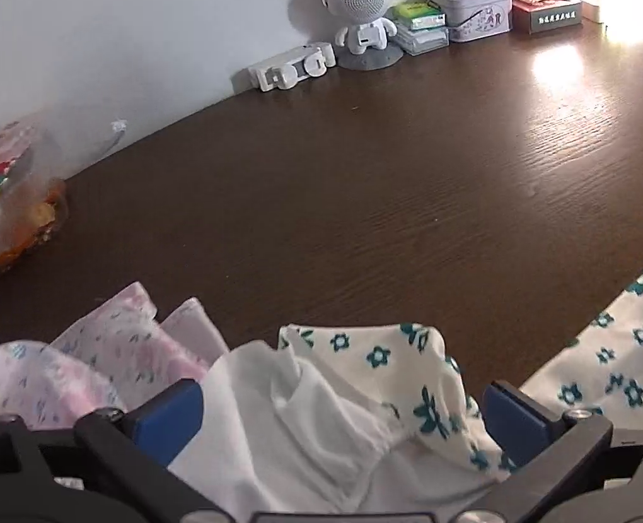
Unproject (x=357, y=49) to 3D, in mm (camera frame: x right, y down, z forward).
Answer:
(41, -257, 527)

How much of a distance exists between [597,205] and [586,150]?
0.073 metres

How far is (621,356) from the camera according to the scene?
22.4cm

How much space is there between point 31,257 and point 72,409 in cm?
29.3

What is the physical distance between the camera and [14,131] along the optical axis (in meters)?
0.429

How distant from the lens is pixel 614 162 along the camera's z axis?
1.145 ft

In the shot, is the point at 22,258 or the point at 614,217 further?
the point at 22,258

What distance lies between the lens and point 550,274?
29.6 cm

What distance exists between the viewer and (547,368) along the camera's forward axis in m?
0.230

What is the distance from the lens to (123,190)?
48.6 cm

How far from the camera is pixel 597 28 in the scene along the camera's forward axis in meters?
0.515

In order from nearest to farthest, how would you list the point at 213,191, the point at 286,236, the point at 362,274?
the point at 362,274, the point at 286,236, the point at 213,191

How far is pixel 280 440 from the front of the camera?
0.763 feet

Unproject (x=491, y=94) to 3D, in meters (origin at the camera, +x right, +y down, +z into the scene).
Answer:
(0.177, -0.177, 0.448)

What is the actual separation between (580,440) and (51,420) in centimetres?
26.6

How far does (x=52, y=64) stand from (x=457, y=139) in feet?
1.543

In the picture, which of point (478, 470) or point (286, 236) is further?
point (286, 236)

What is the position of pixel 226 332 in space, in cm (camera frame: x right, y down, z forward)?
(-6.8, 5.1, 32.9)

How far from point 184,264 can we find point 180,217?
0.203 ft

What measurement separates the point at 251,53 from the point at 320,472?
1.654 ft

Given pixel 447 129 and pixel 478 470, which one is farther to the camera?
pixel 447 129

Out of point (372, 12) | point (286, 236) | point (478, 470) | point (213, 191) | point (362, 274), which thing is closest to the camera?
point (478, 470)

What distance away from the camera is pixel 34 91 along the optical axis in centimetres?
47.1
